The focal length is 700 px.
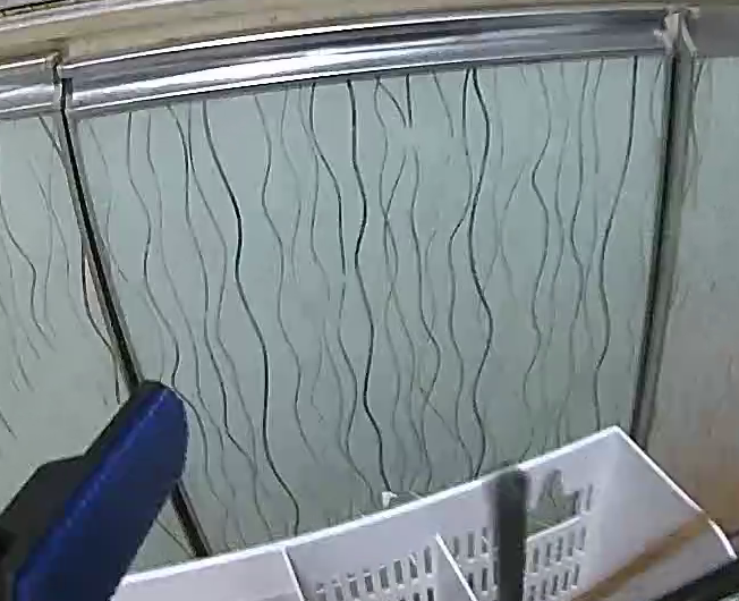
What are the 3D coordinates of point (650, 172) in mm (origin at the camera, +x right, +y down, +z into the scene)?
(223, -99, 516)

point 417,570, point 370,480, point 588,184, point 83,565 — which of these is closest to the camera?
point 83,565

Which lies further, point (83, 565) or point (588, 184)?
point (588, 184)

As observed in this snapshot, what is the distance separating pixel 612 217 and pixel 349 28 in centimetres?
25.8

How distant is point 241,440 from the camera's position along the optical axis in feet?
1.955

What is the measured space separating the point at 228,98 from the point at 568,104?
0.800 feet

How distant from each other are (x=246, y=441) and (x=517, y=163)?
327mm

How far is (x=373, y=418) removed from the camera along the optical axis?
0.603 metres

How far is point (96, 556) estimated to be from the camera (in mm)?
87

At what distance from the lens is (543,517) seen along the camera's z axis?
26.8cm

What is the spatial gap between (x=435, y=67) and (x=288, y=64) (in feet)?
0.331

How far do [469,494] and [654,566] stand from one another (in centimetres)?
7.4

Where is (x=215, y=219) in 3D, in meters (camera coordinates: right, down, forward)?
(-0.111, -0.056, 0.491)

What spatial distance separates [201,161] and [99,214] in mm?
87

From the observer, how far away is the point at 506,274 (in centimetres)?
54.7

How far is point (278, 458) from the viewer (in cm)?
61.3

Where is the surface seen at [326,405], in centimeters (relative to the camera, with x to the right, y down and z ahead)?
(-3.7, 8.9, 58.8)

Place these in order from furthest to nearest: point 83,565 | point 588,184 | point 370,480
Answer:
point 370,480, point 588,184, point 83,565

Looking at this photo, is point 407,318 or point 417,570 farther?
point 407,318

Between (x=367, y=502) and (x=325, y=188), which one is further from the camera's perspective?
(x=367, y=502)

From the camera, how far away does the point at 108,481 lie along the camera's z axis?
0.092 metres

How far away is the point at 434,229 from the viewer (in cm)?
51.9

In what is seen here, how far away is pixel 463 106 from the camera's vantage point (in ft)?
1.548
